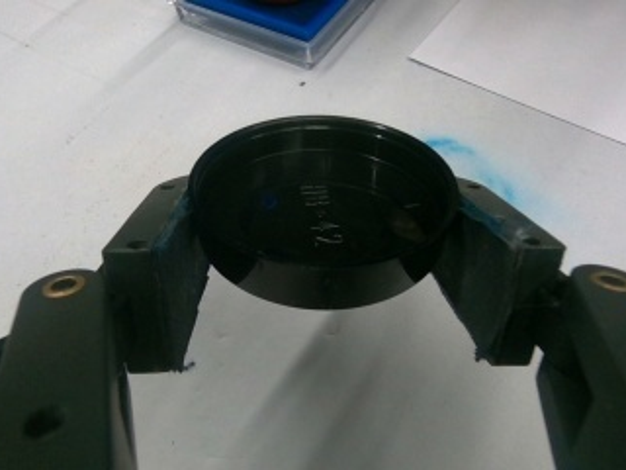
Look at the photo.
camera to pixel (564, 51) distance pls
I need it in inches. 7.5 inches
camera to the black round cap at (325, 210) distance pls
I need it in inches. 3.8 inches
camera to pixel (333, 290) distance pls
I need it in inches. 2.8 inches
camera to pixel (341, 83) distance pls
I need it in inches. 7.7 inches
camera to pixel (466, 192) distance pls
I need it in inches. 3.5 inches
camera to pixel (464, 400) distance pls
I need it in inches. 5.0 inches
